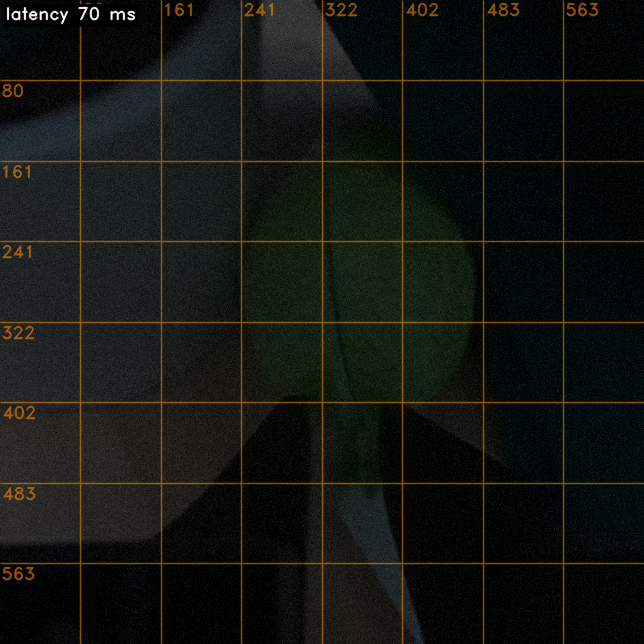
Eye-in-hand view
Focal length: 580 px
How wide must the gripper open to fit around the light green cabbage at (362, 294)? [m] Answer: 0.05
